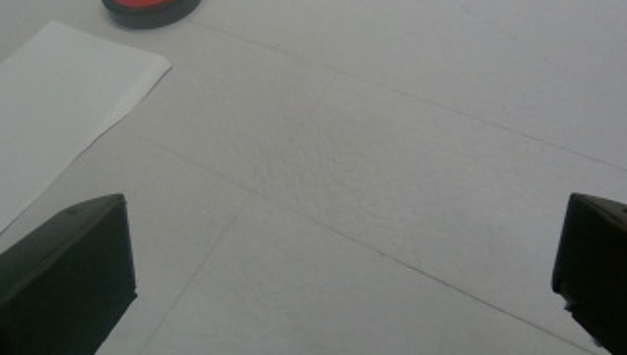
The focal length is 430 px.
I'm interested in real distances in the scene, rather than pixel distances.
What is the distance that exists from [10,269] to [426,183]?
0.578 feet

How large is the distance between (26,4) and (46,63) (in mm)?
74

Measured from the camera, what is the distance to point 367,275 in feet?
0.603

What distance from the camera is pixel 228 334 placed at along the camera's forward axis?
174 millimetres

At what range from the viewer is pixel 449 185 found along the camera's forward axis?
0.205 m

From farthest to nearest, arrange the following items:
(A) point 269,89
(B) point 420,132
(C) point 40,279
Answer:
(A) point 269,89, (B) point 420,132, (C) point 40,279

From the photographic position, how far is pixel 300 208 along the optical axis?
0.666 ft

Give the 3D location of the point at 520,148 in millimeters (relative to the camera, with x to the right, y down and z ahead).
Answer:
(103, -15, 214)

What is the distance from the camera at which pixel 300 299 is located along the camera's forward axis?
18.0cm

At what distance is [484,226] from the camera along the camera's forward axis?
193mm

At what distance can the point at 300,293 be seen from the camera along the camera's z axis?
18.1cm

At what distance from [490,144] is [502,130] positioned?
1.1 centimetres

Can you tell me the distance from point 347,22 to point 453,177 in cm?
12.7

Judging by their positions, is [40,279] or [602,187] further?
[602,187]

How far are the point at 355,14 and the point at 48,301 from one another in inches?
10.13

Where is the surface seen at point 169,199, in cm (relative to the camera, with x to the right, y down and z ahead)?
(-7.2, 1.1, 21.0)

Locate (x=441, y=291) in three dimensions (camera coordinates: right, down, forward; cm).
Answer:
(5.3, 4.7, 17.8)

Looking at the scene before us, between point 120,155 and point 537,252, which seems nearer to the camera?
point 537,252

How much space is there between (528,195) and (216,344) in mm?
154

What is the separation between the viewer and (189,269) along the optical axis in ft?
0.622

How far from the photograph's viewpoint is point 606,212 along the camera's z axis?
0.264ft

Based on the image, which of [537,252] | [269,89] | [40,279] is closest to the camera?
[40,279]

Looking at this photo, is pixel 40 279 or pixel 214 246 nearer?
pixel 40 279
